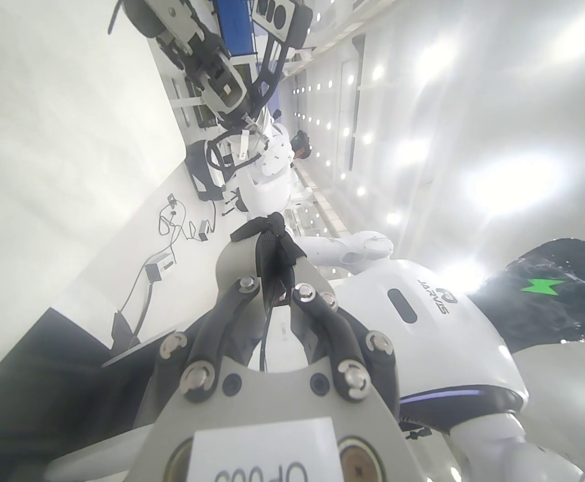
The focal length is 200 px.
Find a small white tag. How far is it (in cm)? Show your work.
Position in the image: (299, 451)
Edges: (192, 449), (337, 449)
Span in the image = 337 - 192 = 145 px
True span ≈ 3.4 cm
Depth = focal length * true span / span in the image = 200 * 3.4 / 145 = 4.7 cm
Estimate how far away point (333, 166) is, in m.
6.400
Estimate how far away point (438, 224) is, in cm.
359.7
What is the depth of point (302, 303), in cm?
8.5
